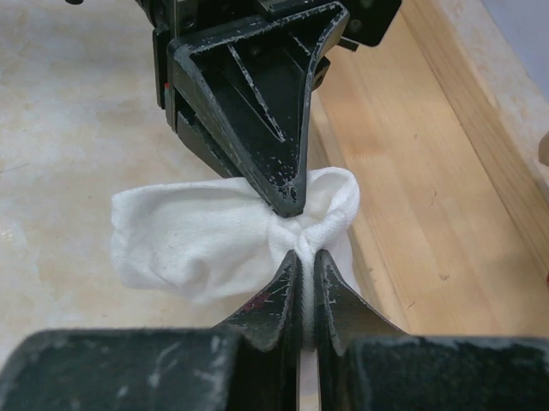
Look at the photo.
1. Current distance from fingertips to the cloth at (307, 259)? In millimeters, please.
17 millimeters.
